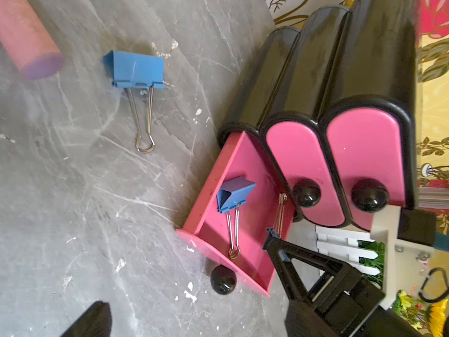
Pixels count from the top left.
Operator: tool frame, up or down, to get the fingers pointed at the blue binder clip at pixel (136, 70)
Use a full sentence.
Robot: In the gripper frame, pointing straight at the blue binder clip at pixel (136, 70) requires the gripper to move up.
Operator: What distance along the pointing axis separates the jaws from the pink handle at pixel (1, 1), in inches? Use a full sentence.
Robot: Along the tool axis, the pink handle at pixel (1, 1) sits beyond the tool tip by 3.5 inches.
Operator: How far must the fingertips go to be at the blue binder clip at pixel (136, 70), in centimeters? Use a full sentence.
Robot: The separation between the fingertips and the blue binder clip at pixel (136, 70) measures 18.1 centimeters.
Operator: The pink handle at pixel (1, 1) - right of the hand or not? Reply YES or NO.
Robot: NO
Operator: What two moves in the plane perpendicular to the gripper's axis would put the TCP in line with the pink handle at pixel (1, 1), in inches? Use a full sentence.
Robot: To line the gripper up with the pink handle at pixel (1, 1) in its own frame, it should move 4.1 inches to the left and 4.4 inches up.
